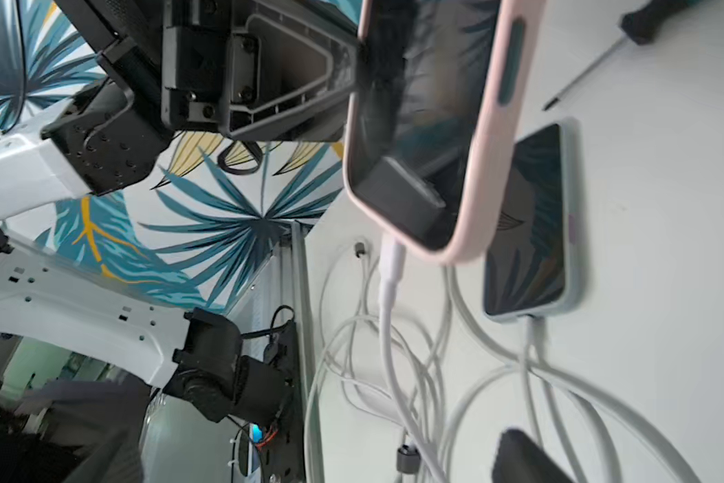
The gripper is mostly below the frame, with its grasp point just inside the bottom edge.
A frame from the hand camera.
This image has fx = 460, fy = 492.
how much further forward from the fingertips to the phone at (533,283) -> Roughly 204 mm ahead of the tips.
how much left or right till im lined up with the phone at (533,283) -> Approximately 153 mm right.
